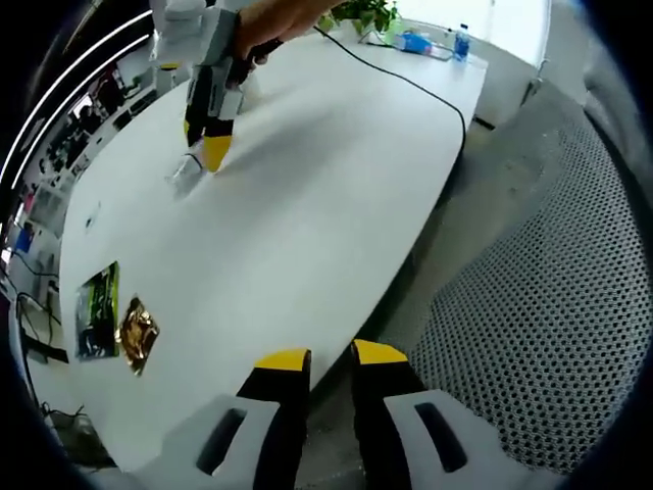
closer: the spot at (470, 107) or the table at pixel (306, 204) = the table at pixel (306, 204)
the spot at (152, 184) observed depth = 0.235 m
range to the spot at (214, 188) = 0.210 m
nearer item, the spot at (307, 74) vs the spot at (267, 287) = the spot at (267, 287)
